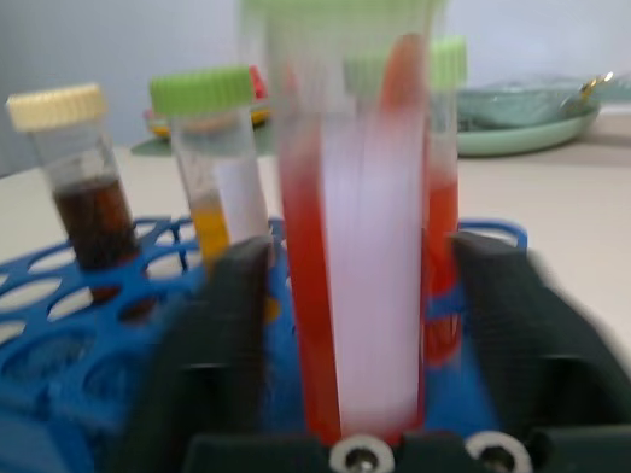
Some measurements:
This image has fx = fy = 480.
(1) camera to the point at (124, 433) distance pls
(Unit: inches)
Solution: 2.5 inches
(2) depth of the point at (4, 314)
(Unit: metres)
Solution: 0.178 metres
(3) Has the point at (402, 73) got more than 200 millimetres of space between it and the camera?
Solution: no
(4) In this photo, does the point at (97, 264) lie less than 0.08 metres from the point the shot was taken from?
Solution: no
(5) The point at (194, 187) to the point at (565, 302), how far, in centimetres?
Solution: 12.3 centimetres
